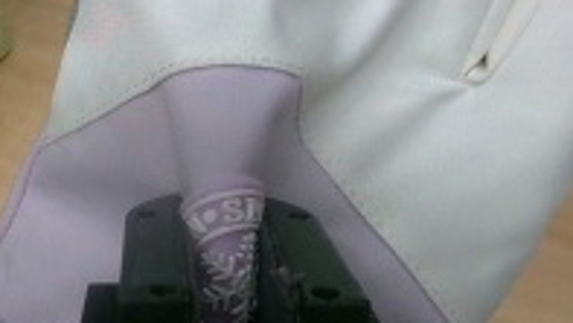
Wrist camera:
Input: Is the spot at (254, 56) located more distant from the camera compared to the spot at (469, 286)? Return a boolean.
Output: False
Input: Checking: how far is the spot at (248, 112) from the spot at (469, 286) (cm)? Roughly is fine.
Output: I'd say 6 centimetres.
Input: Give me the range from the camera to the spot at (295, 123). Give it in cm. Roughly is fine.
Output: 11 centimetres.
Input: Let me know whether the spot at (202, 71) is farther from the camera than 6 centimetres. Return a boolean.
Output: True
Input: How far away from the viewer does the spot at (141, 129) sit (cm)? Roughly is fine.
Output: 11 centimetres from the camera.
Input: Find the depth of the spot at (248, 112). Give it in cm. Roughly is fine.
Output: Maybe 10 centimetres.
